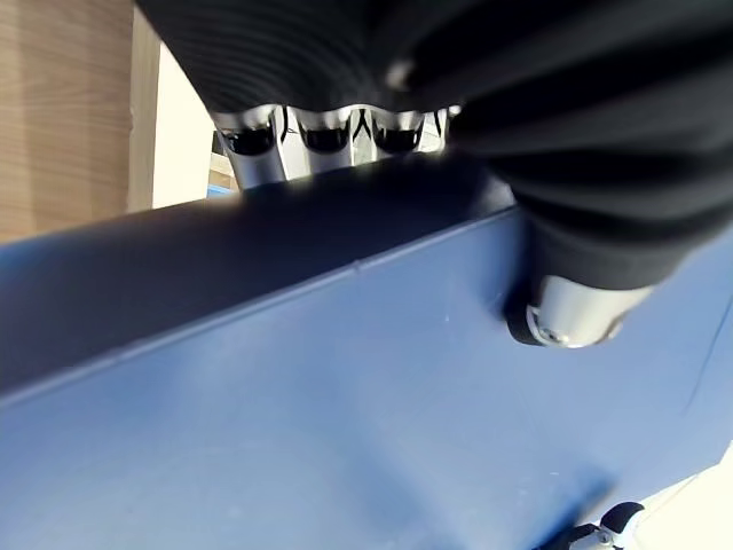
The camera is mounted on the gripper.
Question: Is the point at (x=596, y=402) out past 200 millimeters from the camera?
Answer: Nope.

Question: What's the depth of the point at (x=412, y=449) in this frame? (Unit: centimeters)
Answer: Around 10.4 centimeters.

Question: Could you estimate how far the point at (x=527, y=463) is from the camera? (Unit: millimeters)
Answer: Around 143 millimeters.

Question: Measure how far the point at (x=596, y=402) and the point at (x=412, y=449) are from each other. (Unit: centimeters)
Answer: Around 7.9 centimeters.

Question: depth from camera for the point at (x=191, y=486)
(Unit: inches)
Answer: Around 3.1 inches.

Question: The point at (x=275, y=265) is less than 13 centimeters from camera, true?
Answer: Yep.

